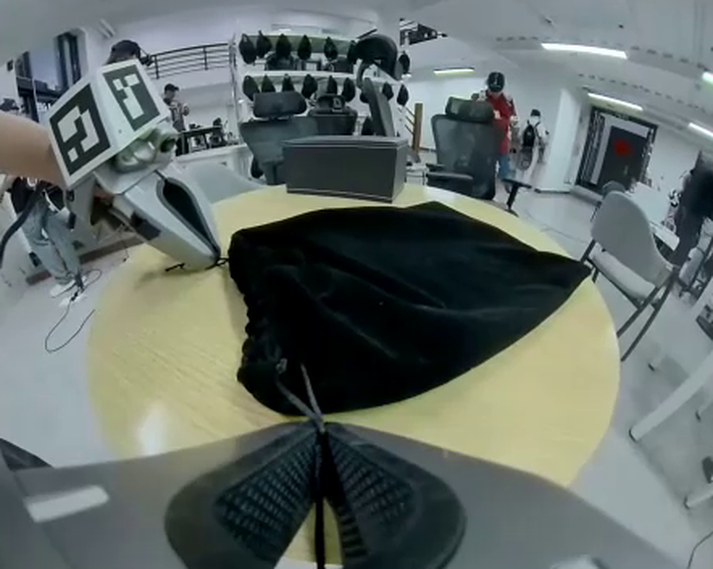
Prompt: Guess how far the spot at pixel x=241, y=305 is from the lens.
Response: around 176 millimeters

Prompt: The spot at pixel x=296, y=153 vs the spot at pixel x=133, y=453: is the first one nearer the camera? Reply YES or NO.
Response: NO

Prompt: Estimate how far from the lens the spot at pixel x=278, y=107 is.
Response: around 1277 millimeters

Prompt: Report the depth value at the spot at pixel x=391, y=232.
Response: around 269 millimeters

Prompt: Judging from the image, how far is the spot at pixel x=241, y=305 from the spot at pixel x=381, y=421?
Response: around 133 millimeters

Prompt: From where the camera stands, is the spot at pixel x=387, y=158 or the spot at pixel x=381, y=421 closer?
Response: the spot at pixel x=381, y=421

